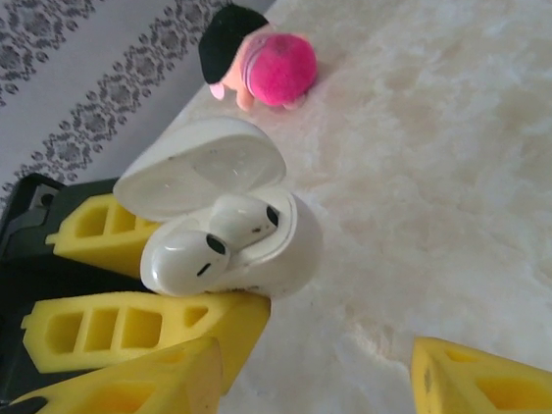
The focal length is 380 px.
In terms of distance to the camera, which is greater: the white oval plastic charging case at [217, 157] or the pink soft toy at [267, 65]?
the pink soft toy
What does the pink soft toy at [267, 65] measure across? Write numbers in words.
ten centimetres
